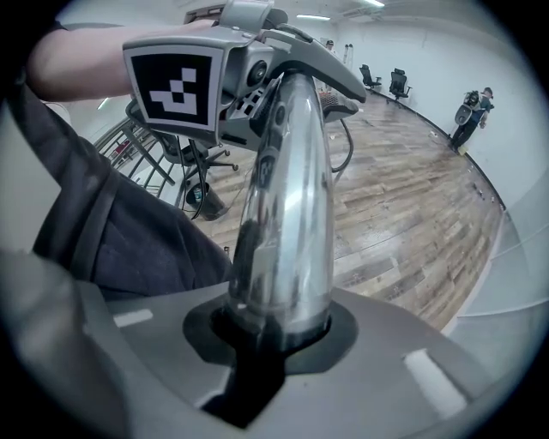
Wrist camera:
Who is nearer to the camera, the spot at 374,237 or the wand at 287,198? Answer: the wand at 287,198
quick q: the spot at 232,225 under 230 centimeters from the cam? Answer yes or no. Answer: yes
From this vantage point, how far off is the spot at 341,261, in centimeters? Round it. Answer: 75 centimeters
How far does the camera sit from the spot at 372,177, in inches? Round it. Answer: 41 inches
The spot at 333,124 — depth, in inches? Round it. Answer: 65 inches
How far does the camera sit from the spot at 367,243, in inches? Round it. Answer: 31 inches
